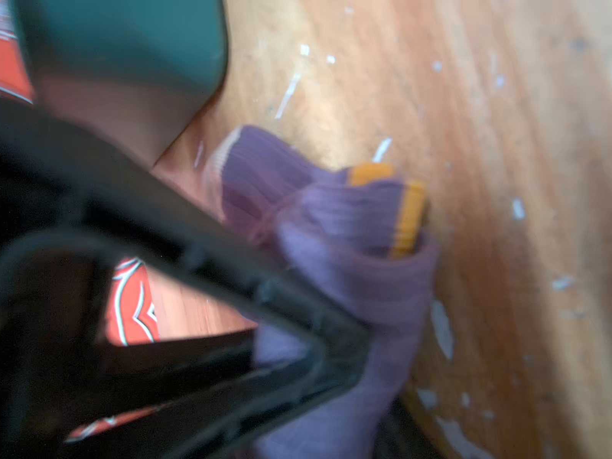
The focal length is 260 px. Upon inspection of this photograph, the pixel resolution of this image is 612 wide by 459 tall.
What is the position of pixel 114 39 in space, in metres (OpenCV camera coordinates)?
(-0.078, -0.072, 0.097)

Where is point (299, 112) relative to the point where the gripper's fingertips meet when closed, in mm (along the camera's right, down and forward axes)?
(4, -92, 7)

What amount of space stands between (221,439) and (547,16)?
3.79 inches

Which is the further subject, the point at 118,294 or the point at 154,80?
the point at 118,294

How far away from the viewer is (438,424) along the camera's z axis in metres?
0.080

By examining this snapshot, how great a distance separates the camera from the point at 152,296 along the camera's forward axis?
0.526 metres

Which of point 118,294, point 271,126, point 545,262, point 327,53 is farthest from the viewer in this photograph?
point 118,294

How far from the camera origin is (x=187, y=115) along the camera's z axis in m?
0.172

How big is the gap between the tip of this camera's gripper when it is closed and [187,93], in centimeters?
14.2

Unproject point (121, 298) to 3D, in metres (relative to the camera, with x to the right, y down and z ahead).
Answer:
(-0.375, 0.129, 0.499)

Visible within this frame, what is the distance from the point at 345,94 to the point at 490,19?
3.9cm

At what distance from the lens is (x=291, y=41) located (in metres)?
0.098

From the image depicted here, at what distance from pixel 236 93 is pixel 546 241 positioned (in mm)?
138

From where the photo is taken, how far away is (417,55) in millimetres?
66

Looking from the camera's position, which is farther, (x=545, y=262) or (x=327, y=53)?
(x=327, y=53)

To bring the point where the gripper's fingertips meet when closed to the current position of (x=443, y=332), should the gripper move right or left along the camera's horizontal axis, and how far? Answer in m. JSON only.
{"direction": "right", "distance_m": 0.045}

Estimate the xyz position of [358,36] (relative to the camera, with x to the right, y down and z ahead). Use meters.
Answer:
(0.016, -0.054, 0.077)

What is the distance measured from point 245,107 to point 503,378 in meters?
0.139

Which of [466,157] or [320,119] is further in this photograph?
[320,119]

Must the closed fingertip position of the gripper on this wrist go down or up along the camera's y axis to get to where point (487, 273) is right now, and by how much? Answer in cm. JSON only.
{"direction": "up", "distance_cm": 3.8}

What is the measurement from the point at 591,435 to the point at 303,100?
111 mm

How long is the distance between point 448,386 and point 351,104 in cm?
8.2

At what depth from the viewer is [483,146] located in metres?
0.060

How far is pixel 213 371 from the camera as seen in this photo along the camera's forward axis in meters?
0.066

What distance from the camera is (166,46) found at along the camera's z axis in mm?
111

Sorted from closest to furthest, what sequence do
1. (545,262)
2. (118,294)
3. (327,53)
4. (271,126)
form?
(545,262), (327,53), (271,126), (118,294)

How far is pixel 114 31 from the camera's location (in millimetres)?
95
